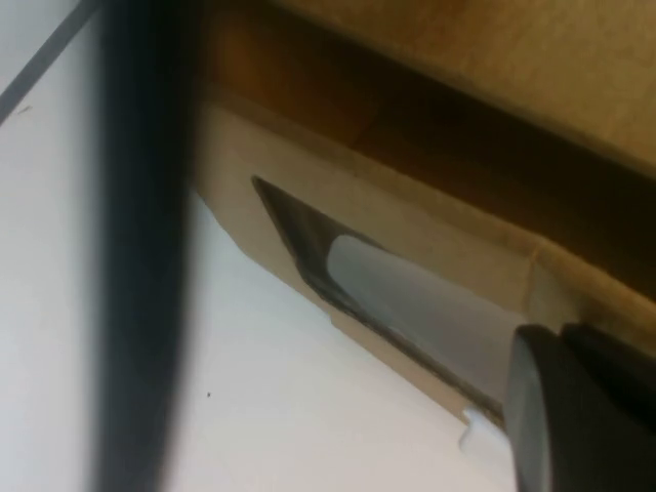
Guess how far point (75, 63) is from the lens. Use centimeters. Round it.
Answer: About 64 centimeters.
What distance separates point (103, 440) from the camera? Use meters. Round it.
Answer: The camera is 0.43 meters from point (103, 440).
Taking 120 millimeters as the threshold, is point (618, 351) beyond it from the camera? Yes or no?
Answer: no
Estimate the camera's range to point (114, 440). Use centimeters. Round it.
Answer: Somewhere near 42 centimeters.
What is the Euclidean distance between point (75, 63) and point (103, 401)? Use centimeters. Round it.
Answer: Approximately 37 centimeters.
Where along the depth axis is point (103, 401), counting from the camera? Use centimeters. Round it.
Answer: Depth: 44 centimeters.
